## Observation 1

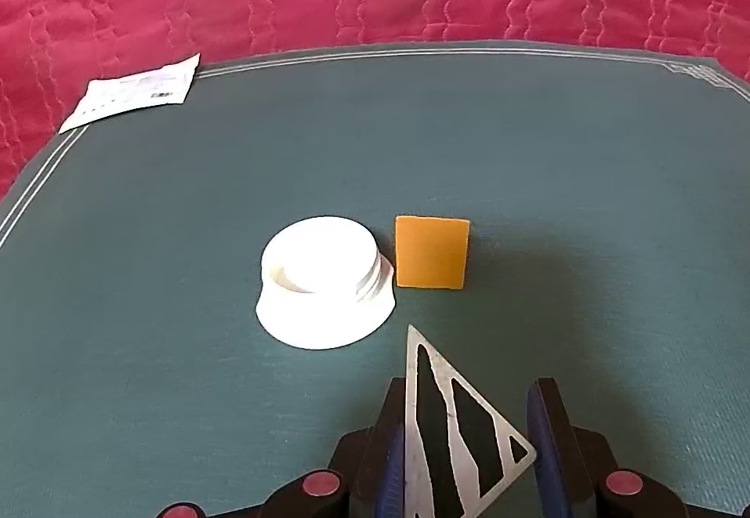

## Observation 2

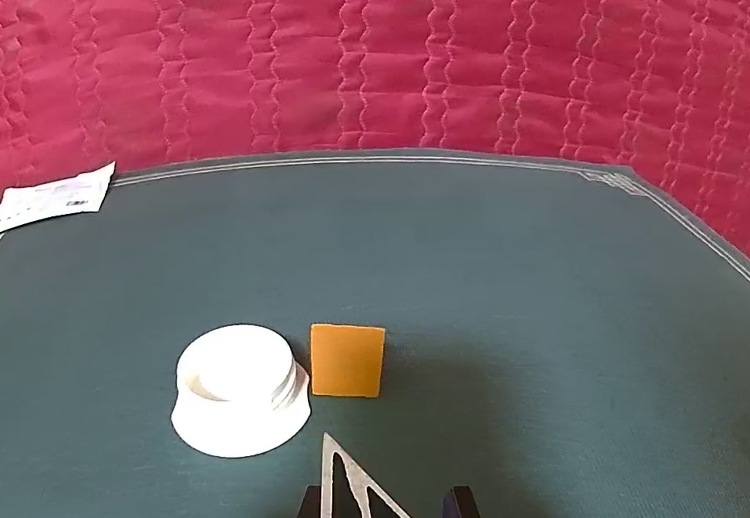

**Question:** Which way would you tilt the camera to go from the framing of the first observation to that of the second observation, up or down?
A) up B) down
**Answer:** A)

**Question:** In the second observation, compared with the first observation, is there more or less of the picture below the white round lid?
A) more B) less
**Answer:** B)

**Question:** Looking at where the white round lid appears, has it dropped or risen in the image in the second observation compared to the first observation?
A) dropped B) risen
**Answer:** A)

